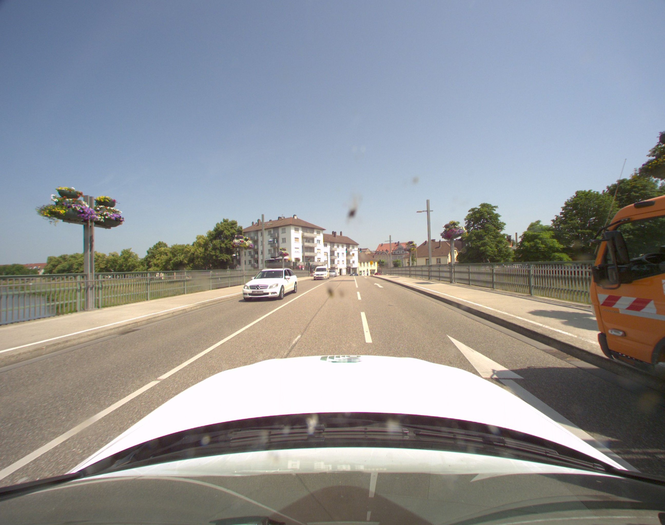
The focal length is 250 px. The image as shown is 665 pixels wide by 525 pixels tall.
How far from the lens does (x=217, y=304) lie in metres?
10.9

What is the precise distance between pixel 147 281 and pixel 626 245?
14453 mm

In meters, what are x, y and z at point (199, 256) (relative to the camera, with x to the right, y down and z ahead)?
(-41.00, -1.30, 74.06)

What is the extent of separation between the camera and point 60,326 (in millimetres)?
6422

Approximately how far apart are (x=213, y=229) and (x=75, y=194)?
233ft

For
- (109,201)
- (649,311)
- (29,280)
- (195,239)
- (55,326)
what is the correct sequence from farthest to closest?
(195,239) > (109,201) > (29,280) > (55,326) > (649,311)

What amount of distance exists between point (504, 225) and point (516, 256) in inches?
214

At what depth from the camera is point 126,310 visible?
874cm

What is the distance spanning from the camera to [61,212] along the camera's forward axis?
25.2 feet

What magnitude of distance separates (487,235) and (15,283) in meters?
49.6

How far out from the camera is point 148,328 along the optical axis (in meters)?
6.69

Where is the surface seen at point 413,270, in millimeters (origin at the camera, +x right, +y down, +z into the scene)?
(8585, 986, 27903)

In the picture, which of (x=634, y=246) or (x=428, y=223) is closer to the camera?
(x=634, y=246)

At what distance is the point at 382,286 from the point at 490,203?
121 feet

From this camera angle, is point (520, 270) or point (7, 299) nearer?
point (7, 299)

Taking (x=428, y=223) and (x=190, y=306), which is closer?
(x=190, y=306)

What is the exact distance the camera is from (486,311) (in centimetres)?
688

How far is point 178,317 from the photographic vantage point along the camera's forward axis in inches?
314

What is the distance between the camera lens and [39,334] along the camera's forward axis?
18.8 ft

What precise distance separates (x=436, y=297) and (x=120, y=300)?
12.9 meters

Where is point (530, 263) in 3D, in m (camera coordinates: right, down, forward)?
(34.54, 0.41, 44.44)

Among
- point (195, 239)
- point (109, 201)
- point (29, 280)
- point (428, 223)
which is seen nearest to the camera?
point (29, 280)

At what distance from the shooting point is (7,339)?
17.3ft
